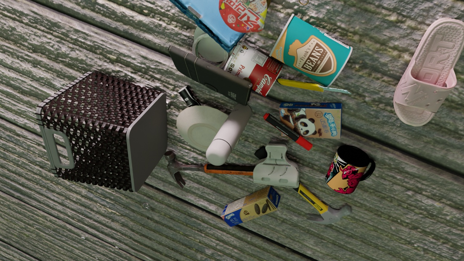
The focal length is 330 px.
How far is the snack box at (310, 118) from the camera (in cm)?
84.4
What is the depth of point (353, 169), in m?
0.824
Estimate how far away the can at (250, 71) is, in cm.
79.1
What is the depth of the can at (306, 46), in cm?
72.0
